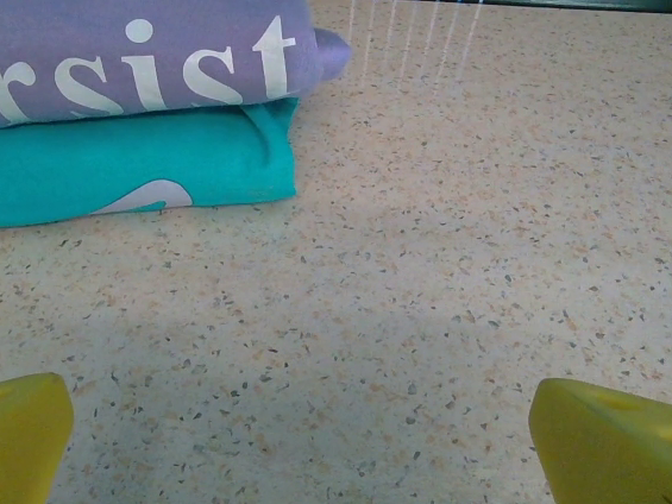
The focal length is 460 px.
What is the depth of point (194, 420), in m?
0.159
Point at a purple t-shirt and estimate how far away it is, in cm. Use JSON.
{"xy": [124, 37], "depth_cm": 17.4}
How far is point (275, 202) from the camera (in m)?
0.230
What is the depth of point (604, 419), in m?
0.073
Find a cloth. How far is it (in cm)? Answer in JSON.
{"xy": [32, 174], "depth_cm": 19.3}
